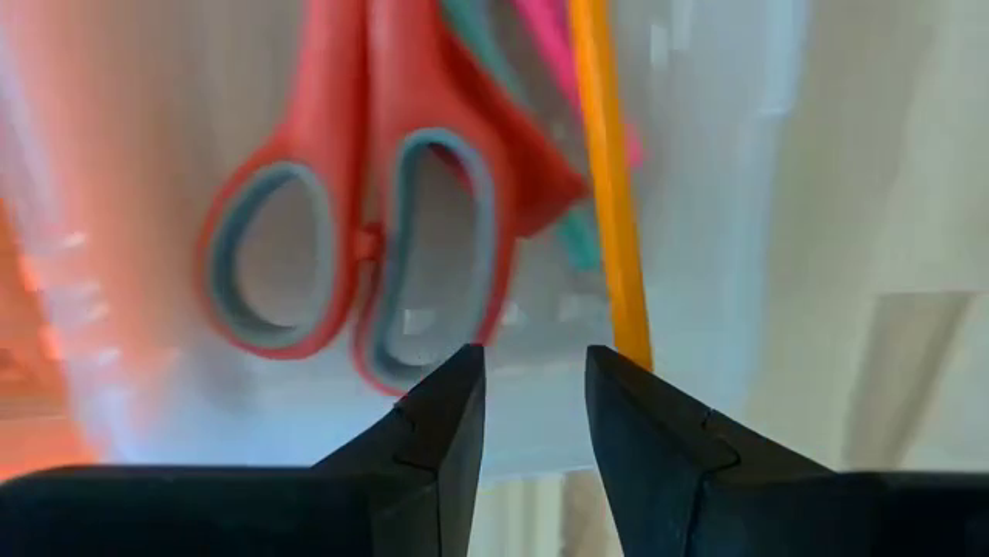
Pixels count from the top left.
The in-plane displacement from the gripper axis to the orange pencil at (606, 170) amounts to 13 mm to the right and 41 mm up.
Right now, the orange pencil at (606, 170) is 45 mm from the gripper tips.
